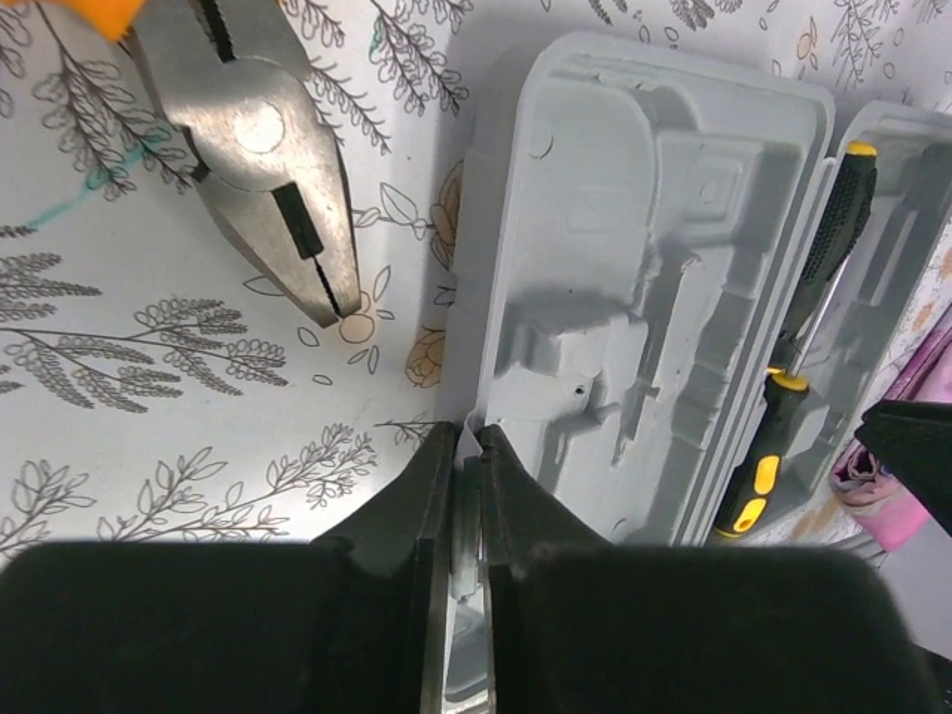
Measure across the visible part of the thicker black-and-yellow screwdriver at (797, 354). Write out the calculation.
Actual size ≈ 17.4 cm
Edges: (734, 535), (870, 147)
Size in pixels = √((870 − 734)² + (535 − 147)²) = 411 px
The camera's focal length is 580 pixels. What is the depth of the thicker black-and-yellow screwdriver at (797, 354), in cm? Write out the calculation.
Distance = focal length × actual size ÷ size in pixels = 580 × 17.4 ÷ 411 = 24.6 cm
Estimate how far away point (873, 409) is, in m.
0.228
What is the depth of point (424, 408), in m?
0.160
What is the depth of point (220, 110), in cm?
8.7
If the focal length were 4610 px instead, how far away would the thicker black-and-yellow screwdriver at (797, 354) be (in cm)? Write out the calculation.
Distance = focal length × actual size ÷ size in pixels = 4610 × 17.4 ÷ 411 = 195.2 cm
